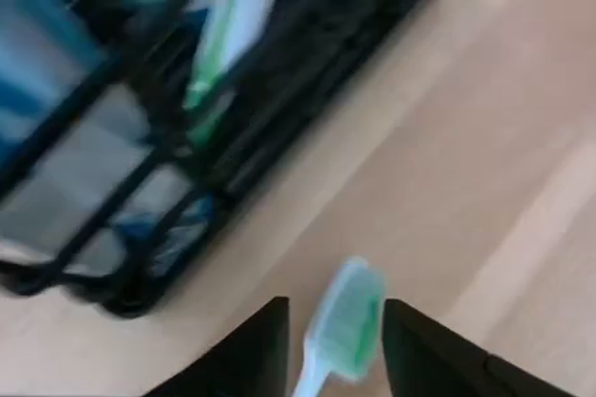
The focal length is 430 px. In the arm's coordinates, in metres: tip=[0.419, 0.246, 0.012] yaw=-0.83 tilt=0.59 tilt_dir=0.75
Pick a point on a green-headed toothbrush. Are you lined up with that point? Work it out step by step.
Green-headed toothbrush: at (339, 335)
Where the gripper would land: (334, 316)
Error right in the picture ≈ 0.002 m
Error up in the picture ≈ -0.006 m
Picture right, in the arm's axes = (cos(yaw), sin(yaw)) = (cos(-0.83), sin(-0.83)) = (0.675, -0.738)
Picture up, in the arm's axes = (-sin(yaw), cos(yaw)) = (0.738, 0.675)
Move = error right * picture right + error up * picture up = 0.002 * (0.675, -0.738) + (-0.006) * (0.738, 0.675) = (-0.003, -0.006) m
Goal = tip + move = (0.419, 0.246) + (-0.003, -0.006) = (0.416, 0.240) m
Length of the move = sqrt((-0.003)^2 + (-0.006)^2) = 0.007 m
Lined up (within 0.02 m)? 0.007 < 0.02, so yes
